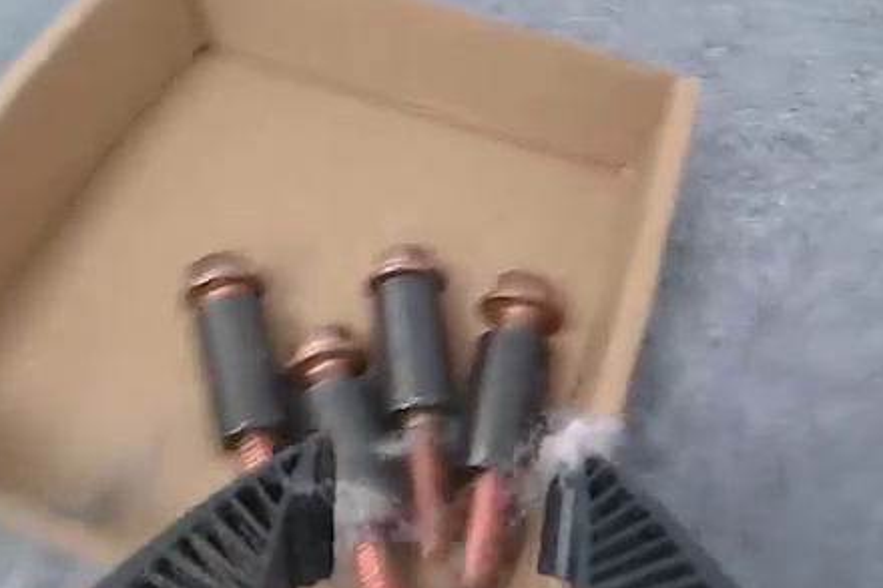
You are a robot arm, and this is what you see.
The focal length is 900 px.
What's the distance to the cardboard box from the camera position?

around 0.260 metres

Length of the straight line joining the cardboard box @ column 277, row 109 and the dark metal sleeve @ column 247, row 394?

around 0.097 metres

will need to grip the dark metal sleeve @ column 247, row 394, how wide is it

around 0.014 metres

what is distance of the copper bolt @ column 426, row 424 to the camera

around 0.198 metres

